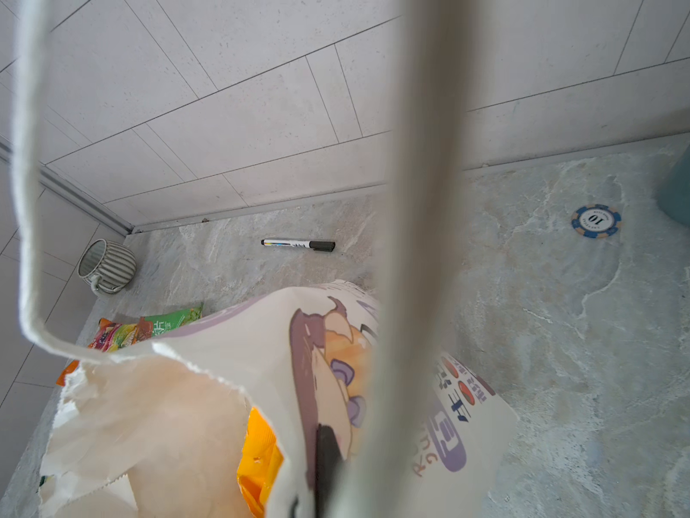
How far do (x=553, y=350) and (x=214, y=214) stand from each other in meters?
0.61

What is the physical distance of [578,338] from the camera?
0.30 metres

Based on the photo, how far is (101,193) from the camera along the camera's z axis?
2.062 ft

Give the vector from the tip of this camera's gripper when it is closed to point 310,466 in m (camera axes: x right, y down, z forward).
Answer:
(0.002, -0.007, -0.019)

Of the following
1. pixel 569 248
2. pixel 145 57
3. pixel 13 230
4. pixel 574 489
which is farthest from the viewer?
pixel 13 230

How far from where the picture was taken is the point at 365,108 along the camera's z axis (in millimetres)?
404

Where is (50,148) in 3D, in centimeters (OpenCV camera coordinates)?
(-57.9, -20.5, 52.6)

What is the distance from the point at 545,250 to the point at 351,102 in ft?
0.95

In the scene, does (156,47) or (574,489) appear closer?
(574,489)

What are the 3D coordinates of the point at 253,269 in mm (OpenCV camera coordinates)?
(-162, 19, 489)

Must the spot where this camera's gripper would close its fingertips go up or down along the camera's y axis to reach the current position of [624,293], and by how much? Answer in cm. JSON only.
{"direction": "up", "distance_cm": 2.4}

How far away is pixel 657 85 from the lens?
35.4cm

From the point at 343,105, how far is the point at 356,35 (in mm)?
78

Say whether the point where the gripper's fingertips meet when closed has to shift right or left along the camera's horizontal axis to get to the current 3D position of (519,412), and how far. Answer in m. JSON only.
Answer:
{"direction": "right", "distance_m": 0.177}

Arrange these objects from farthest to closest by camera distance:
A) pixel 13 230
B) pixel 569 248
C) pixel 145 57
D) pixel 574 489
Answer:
pixel 13 230, pixel 145 57, pixel 569 248, pixel 574 489

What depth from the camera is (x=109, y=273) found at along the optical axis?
1.811 ft

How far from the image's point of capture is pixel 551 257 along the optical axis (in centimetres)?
35.0

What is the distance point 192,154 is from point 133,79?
126mm

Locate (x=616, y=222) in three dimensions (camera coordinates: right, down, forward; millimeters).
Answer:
(285, -34, 345)

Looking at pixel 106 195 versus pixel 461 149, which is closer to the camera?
pixel 461 149

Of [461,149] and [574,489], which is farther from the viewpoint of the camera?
[461,149]

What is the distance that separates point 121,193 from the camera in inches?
24.32

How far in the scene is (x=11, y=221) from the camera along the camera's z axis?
1.744 feet

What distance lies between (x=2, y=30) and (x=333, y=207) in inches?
19.34

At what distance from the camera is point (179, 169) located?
0.54m

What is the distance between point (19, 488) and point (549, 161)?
1.01 m

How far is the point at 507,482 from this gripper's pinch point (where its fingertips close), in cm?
27.0
